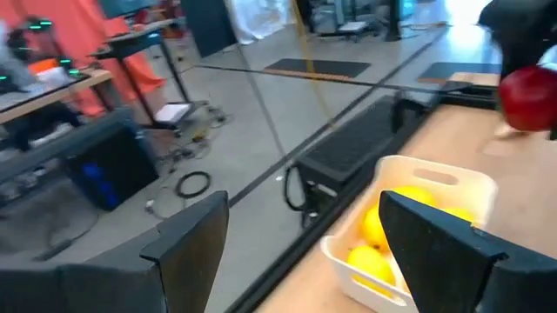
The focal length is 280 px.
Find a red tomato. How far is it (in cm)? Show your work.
Pixel: (528, 86)
Edge pixels: (527, 67), (527, 130)
Span in pixels = 130 - 67 = 63 px
True span ~ 6.6 cm
Distance = focal length * true span / span in pixels = 280 * 6.6 / 63 = 29.3 cm
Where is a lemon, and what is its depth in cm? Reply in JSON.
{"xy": [366, 260], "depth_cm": 32.1}
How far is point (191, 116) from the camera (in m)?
3.09
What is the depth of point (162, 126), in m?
2.77
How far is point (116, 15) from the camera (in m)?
2.52
